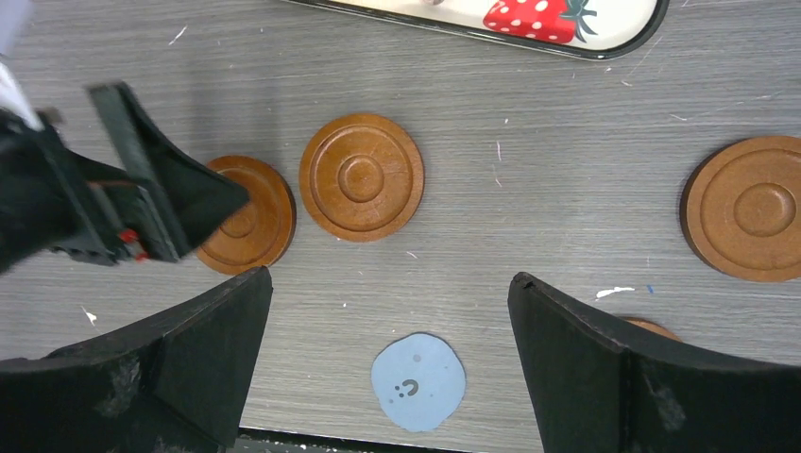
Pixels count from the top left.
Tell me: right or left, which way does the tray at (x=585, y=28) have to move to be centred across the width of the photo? left
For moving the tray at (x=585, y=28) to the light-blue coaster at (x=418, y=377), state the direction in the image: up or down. down
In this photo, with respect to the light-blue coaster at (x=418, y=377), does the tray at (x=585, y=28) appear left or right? right
